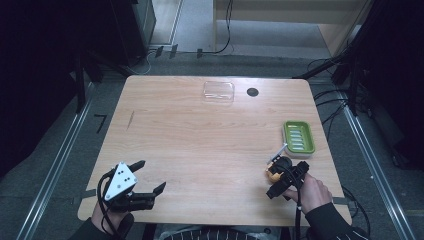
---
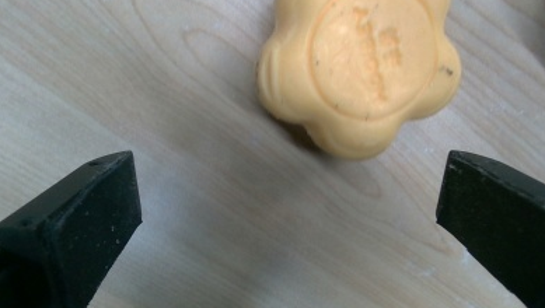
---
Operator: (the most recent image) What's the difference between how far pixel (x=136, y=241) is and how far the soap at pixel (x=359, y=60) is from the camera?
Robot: 4.4 centimeters
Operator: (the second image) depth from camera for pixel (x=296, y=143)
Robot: 12.5 centimeters
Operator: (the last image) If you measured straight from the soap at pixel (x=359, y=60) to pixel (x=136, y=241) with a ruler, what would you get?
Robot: 11.2 centimeters
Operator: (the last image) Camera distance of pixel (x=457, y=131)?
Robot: 13.2 centimeters
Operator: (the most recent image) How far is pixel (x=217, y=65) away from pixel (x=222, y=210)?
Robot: 5.9 centimeters
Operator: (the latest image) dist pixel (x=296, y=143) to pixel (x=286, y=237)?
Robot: 4.3 centimeters
